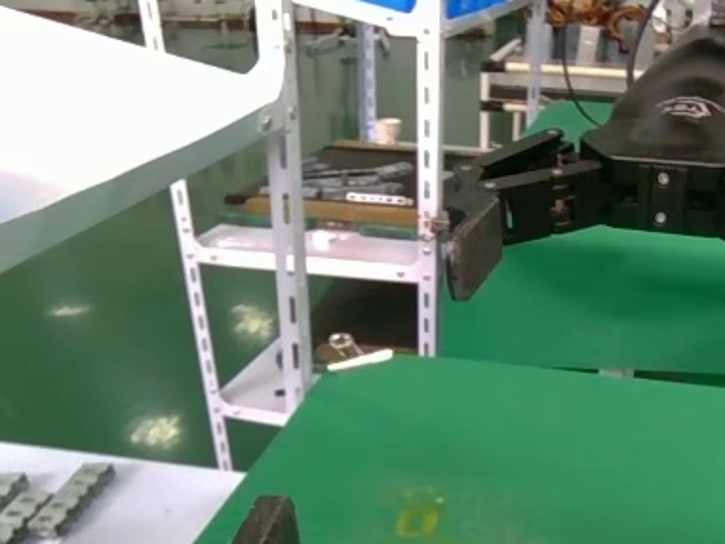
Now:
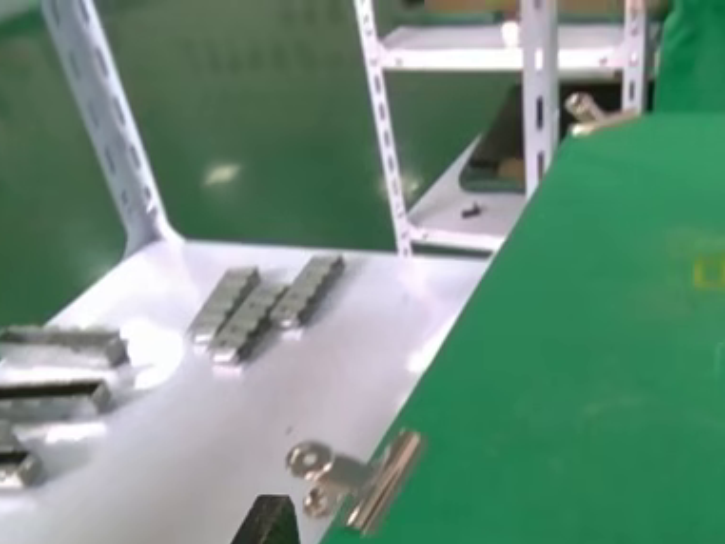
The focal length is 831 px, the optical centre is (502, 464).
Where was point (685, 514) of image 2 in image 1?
out of view
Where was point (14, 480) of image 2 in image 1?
out of view
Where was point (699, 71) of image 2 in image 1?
[482, 290]
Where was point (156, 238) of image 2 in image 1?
out of view
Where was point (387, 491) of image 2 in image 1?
out of view
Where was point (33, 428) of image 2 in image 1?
out of view
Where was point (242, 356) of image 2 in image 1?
out of view
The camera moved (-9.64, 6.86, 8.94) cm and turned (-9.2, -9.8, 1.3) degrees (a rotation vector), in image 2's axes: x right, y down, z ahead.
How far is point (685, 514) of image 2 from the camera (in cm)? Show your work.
Same point in image 1: out of view, so can't triangulate
Depth: about 39.0 cm
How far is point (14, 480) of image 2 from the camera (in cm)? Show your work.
Same point in image 1: out of view, so can't triangulate
Depth: about 57.6 cm
